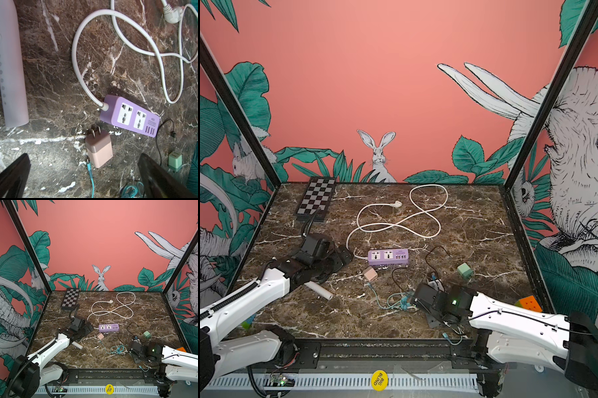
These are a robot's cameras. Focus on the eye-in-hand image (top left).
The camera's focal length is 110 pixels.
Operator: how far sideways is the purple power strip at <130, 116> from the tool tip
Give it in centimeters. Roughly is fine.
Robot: Right by 9 centimeters.
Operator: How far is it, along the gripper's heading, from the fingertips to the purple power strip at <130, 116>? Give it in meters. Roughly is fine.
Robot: About 0.11 meters.
